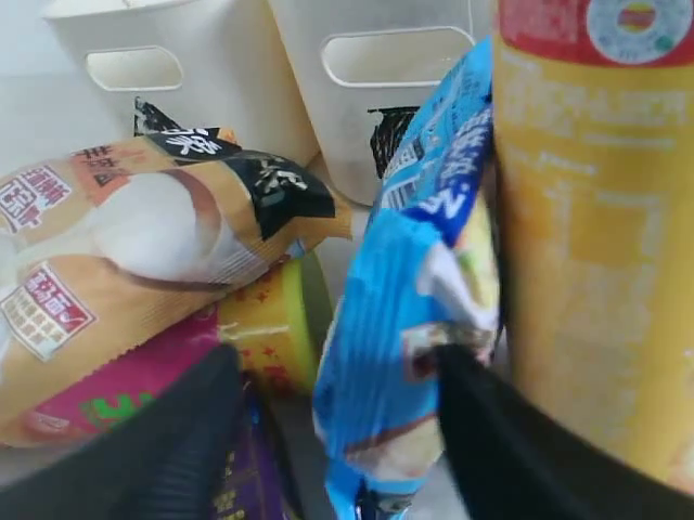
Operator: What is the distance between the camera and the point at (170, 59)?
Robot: 0.341 meters
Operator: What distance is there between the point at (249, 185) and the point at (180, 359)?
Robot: 0.075 meters
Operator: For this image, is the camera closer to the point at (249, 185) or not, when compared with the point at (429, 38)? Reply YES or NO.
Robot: YES
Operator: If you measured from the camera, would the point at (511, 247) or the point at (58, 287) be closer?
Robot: The point at (511, 247)
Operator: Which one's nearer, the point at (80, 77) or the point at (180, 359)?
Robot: The point at (180, 359)
